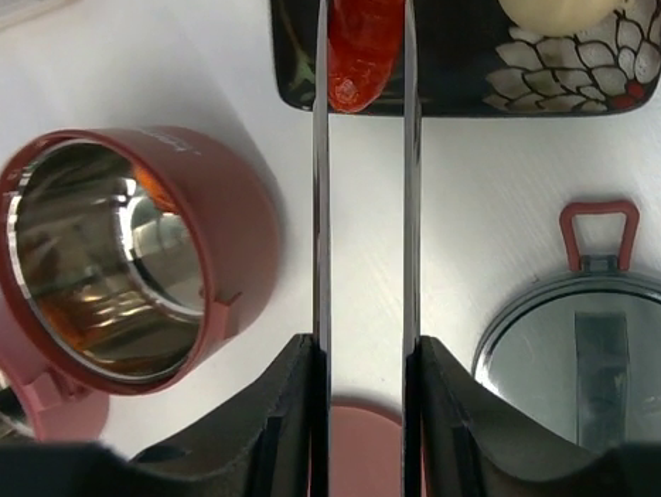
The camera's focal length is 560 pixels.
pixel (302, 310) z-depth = 36.6 cm
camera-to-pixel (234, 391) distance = 40.6 cm
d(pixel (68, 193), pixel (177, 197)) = 11.2 cm
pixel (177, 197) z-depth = 26.5 cm
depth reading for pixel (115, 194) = 37.3 cm
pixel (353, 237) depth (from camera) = 33.9 cm
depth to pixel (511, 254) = 30.3 cm
